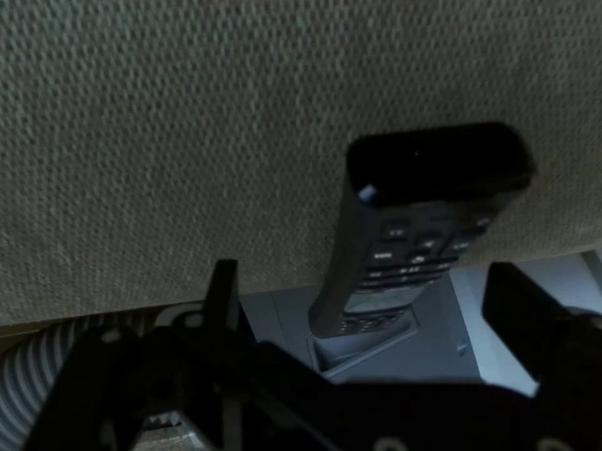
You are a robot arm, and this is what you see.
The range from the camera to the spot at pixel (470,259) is 9 in.
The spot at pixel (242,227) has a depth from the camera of 7 in.
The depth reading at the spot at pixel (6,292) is 7 in.
